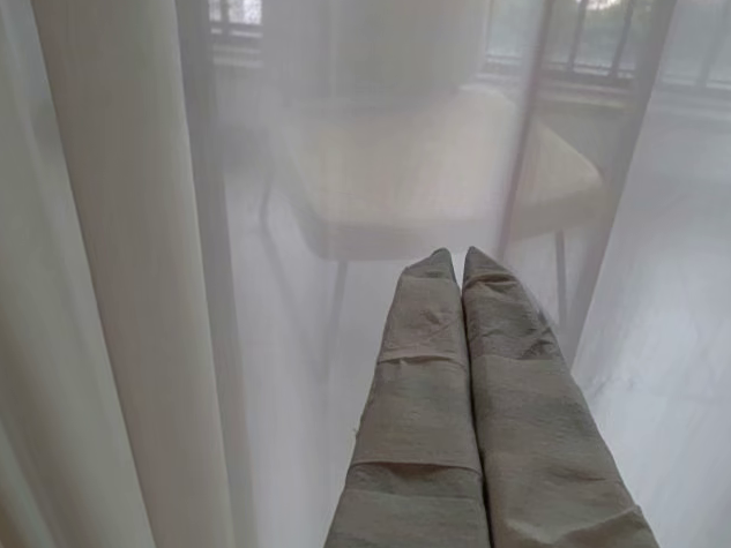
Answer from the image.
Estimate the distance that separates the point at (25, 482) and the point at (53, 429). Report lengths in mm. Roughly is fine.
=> 59
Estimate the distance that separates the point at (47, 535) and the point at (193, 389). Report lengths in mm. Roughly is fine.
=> 209
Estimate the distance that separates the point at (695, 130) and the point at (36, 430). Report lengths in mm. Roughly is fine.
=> 456
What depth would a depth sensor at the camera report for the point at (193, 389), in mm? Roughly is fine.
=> 496
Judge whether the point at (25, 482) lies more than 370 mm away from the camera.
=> yes
